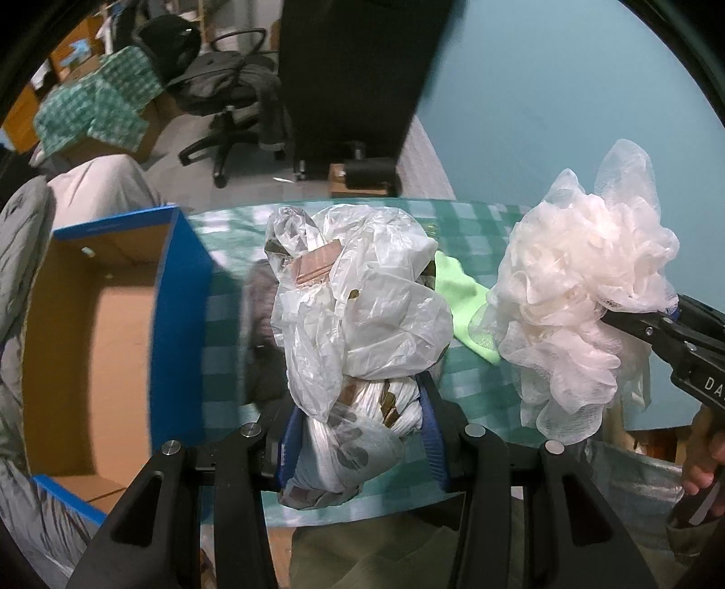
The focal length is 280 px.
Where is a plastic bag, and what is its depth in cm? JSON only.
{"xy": [362, 298], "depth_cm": 8.7}
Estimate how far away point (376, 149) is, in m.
1.068
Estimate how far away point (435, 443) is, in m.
0.080
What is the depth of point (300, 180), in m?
1.221
